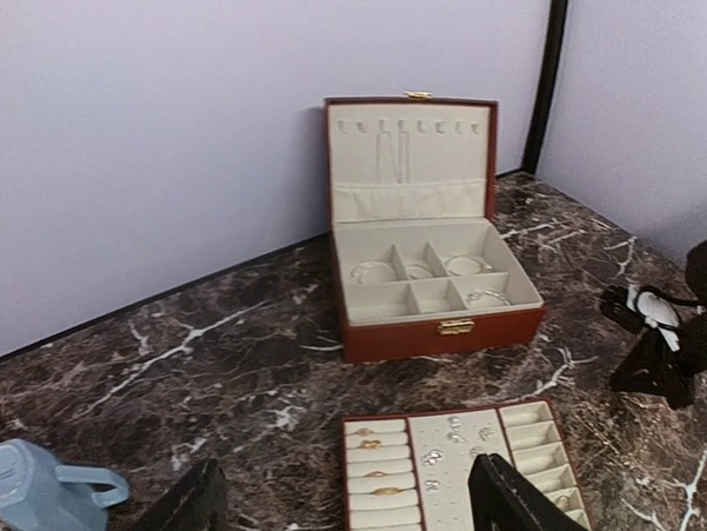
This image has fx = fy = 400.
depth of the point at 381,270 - 54.6 cm
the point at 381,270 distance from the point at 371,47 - 31.4 cm
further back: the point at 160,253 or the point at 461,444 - the point at 160,253
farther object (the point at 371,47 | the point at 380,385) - the point at 371,47
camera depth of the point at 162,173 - 44.8 cm
